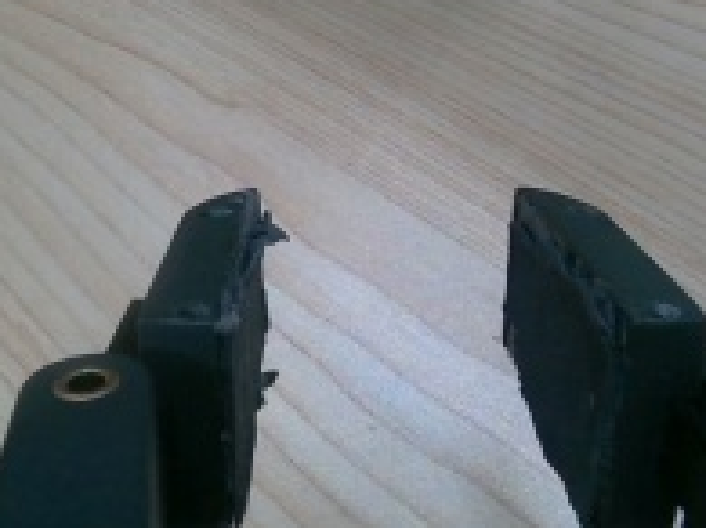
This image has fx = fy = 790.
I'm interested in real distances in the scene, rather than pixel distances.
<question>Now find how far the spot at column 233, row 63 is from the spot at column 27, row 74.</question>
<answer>5.9cm.</answer>
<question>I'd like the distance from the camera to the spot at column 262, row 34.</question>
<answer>20.5cm.</answer>
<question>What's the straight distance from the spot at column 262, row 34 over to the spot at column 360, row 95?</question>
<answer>3.5cm.</answer>
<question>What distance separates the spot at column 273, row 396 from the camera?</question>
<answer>15.9cm.</answer>
